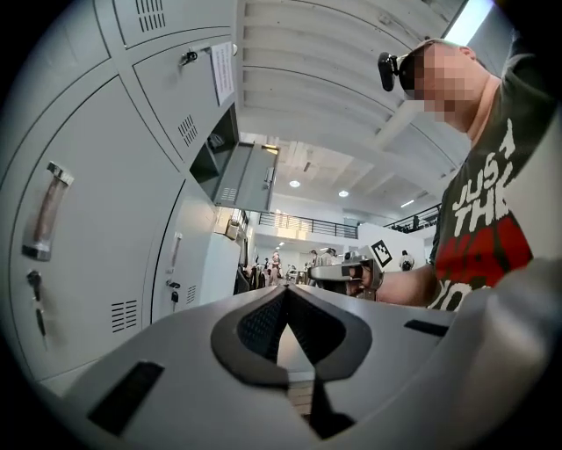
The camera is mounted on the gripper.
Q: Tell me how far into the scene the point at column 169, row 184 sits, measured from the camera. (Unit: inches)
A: around 10.1 in
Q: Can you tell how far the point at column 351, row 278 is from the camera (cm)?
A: around 23.8 cm
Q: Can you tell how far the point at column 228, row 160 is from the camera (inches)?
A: around 25.4 in
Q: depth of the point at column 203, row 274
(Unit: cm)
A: around 51.1 cm
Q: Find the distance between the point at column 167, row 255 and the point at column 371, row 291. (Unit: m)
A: around 0.507 m
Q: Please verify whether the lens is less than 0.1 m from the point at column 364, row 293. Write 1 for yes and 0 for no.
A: 0
